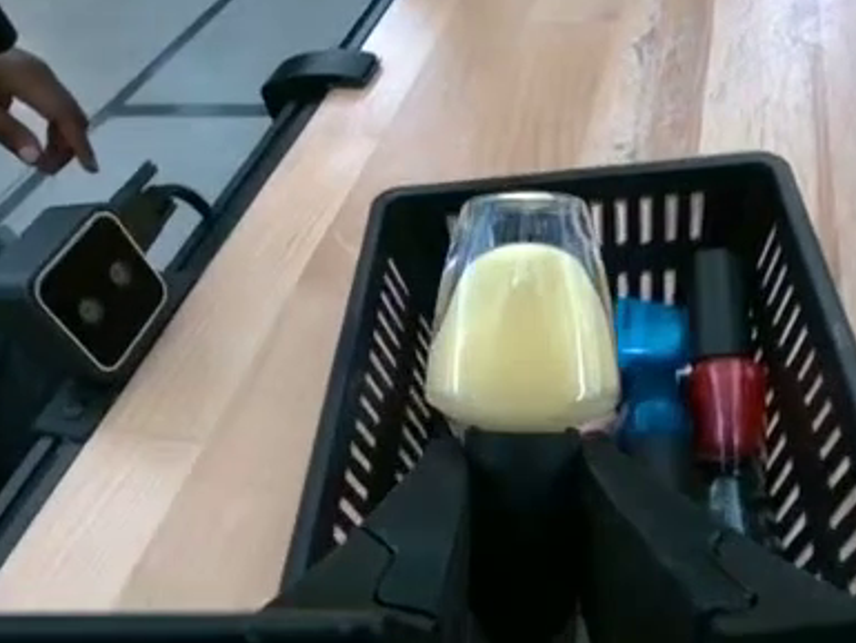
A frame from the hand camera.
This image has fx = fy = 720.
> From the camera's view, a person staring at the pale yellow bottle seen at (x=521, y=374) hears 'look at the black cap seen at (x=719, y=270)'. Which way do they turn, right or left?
right
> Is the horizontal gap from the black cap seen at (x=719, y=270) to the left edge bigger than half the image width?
yes
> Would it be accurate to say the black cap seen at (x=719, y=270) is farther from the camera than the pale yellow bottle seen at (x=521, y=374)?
yes
